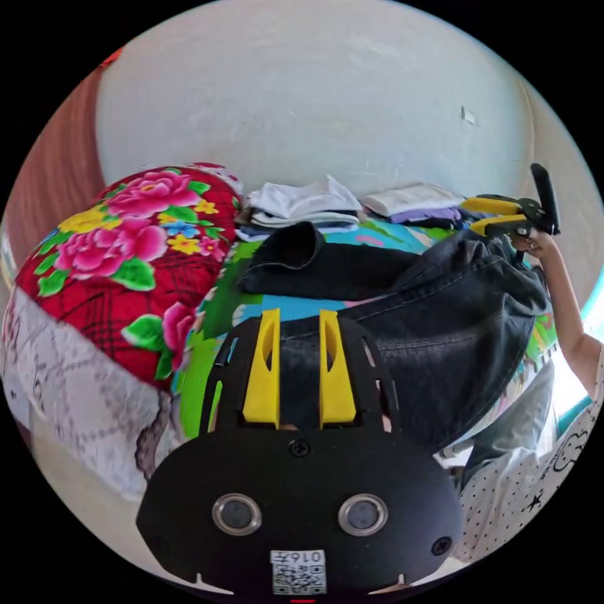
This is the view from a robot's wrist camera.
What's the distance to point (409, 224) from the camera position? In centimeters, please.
The depth is 64.4 centimeters.
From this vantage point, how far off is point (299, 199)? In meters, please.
0.580 meters.
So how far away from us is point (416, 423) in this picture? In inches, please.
Looks like 8.1 inches.
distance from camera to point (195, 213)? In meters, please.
0.432 meters, roughly.
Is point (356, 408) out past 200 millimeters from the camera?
no
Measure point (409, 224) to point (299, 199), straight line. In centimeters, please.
Roughly 48.5 centimeters.
